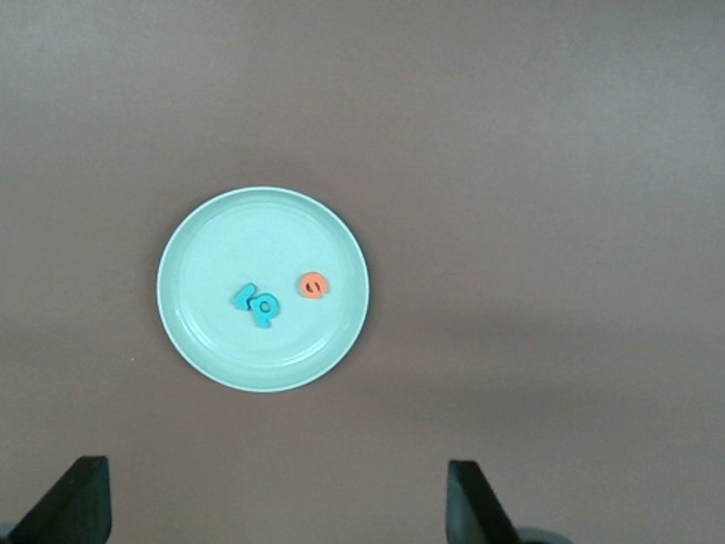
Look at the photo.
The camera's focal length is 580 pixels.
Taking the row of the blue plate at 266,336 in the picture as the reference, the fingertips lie below it.
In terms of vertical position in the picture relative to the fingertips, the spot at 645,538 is further down.
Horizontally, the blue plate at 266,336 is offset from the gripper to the left.
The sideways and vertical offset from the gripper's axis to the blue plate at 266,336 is 4 centimeters left and 6 centimeters down.
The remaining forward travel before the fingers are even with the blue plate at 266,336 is 40 centimeters.
